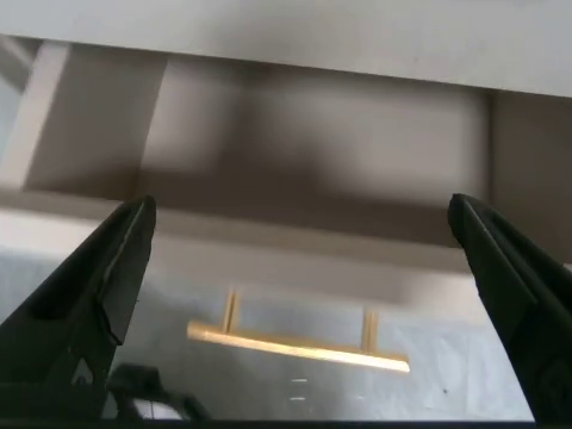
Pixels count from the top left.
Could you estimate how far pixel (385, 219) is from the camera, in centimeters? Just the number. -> 35.5
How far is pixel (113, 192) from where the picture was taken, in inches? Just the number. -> 12.6
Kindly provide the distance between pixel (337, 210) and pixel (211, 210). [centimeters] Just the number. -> 11.6
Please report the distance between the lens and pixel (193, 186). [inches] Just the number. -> 14.2
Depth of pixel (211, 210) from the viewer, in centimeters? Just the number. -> 35.9
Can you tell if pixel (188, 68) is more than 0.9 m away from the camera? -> No.
